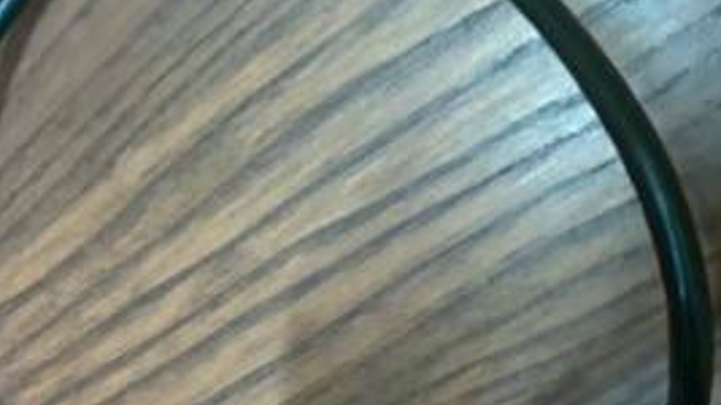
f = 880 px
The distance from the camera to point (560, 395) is 13 centimetres.
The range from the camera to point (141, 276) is 16 centimetres.
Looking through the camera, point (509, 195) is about 13 centimetres away.
